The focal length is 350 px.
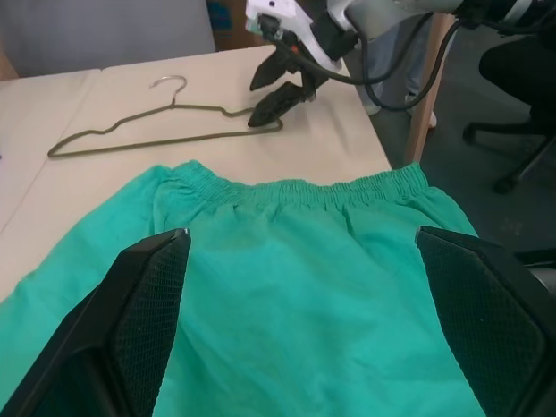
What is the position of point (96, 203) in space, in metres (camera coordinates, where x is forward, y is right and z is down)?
(0.356, -0.185, -0.005)

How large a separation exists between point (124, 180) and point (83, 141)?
4.55 inches

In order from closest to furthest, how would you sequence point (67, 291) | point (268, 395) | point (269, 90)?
1. point (268, 395)
2. point (67, 291)
3. point (269, 90)

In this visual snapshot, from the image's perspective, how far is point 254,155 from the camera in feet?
1.247

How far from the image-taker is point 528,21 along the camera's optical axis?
12.11 inches

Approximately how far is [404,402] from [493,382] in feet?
0.419

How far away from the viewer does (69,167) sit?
40.3 centimetres

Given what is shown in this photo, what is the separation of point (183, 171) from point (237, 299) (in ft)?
0.497

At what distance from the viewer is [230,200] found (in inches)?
11.65

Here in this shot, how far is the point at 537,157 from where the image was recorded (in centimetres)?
123.0

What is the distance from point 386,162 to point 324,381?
0.231 metres

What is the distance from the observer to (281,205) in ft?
0.937

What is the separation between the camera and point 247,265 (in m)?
0.227

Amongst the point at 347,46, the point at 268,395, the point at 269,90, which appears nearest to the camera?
the point at 268,395

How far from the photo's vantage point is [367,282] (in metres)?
0.219

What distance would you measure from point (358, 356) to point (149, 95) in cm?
45.9

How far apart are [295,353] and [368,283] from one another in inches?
2.45

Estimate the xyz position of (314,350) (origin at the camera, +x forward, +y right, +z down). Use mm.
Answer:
(196, 20, 79)

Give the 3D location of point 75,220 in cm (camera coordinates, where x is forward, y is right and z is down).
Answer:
(34.2, -19.9, 1.2)

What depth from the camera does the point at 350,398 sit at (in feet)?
0.595

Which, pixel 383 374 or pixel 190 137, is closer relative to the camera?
pixel 383 374

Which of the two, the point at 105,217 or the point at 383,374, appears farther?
the point at 105,217

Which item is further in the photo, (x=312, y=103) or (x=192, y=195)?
(x=312, y=103)
